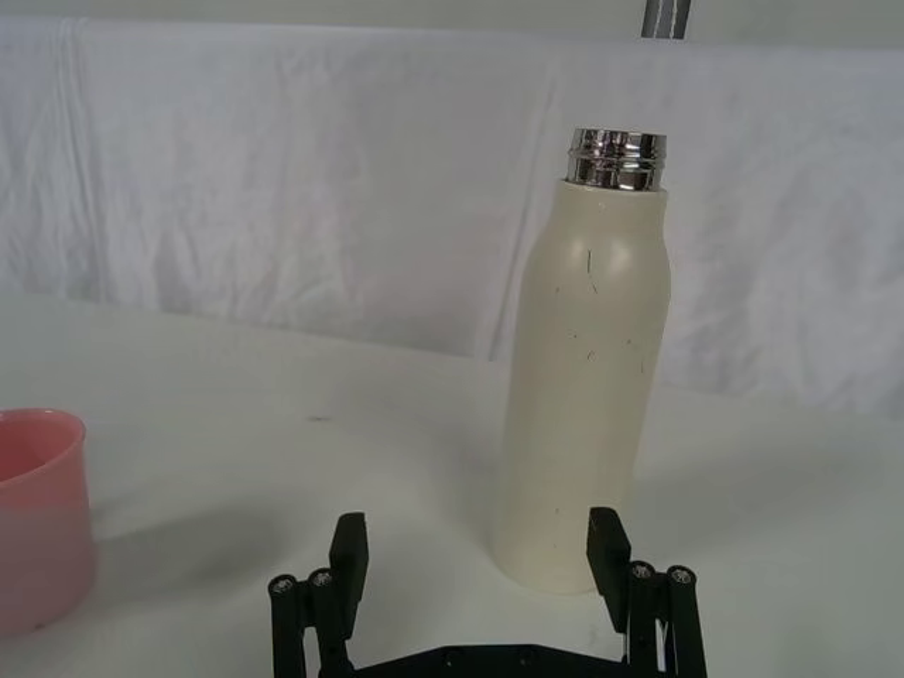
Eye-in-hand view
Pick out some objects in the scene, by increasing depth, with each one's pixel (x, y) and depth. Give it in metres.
1. cream metal bottle: [595, 297]; 0.225 m
2. pink plastic cup: [47, 548]; 0.242 m
3. white curtain: [373, 185]; 0.594 m

